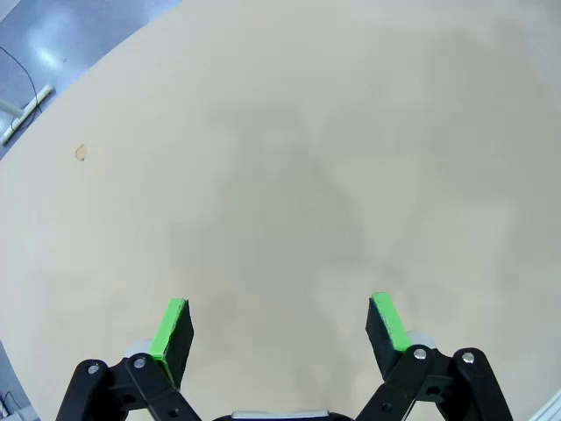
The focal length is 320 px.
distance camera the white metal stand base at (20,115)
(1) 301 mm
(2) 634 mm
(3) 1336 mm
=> 3
